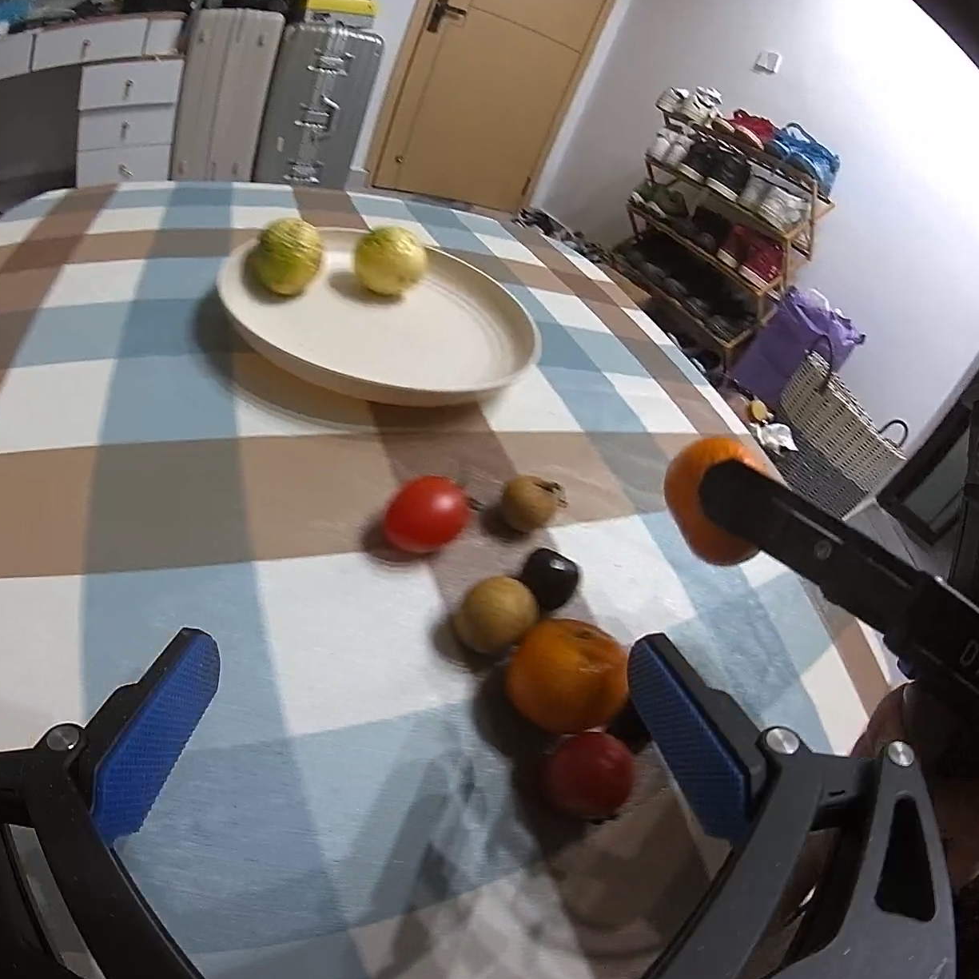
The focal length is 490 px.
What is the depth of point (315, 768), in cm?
14.8
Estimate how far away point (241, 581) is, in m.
0.188
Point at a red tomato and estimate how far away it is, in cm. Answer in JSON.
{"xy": [428, 511], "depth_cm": 20.8}
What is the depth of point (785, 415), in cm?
105.4
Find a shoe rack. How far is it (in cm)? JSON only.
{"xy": [797, 240], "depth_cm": 123.2}
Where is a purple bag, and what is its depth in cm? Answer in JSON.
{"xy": [801, 324], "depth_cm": 117.9}
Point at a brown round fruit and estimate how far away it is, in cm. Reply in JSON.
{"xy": [499, 609], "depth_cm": 18.4}
